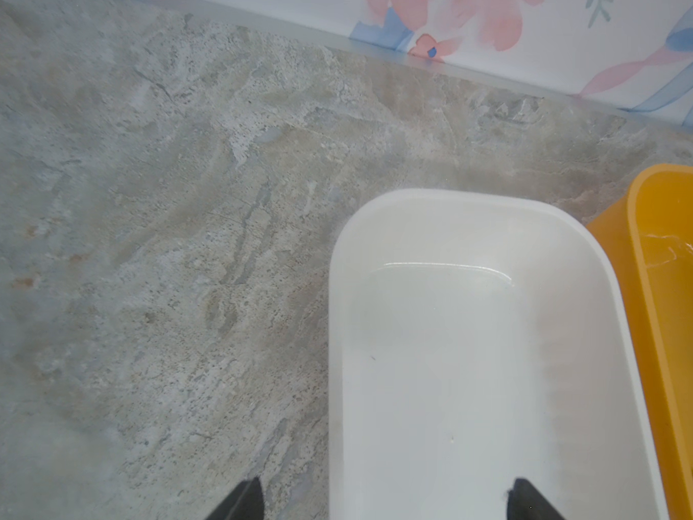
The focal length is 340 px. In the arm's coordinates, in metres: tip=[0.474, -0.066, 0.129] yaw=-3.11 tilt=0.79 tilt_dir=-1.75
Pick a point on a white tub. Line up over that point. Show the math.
White tub: pixel (459, 358)
Going straight down, the gripper lands at: (342, 460)
Offset right in the picture ≈ 0.077 m
Offset up in the picture ≈ 0.055 m
Picture right, in the arm's axes = (cos(yaw), sin(yaw)) = (cos(-3.11), sin(-3.11)) = (-1.000, -0.032)
Picture up, in the arm's axes = (-sin(yaw), cos(yaw)) = (0.032, -1.000)
Move = offset right × picture right + offset up × picture up = 0.077 × (-1.000, -0.032) + 0.055 × (0.032, -1.000) = (-0.075, -0.057) m
Target = tip + move = (0.474, -0.066) + (-0.075, -0.057) = (0.399, -0.123) m
Distance to move = √((-0.075)² + (-0.057)²) = 0.094 m
Lined up before the move (within 0.02 m)? 0.094 ≥ 0.02, so no
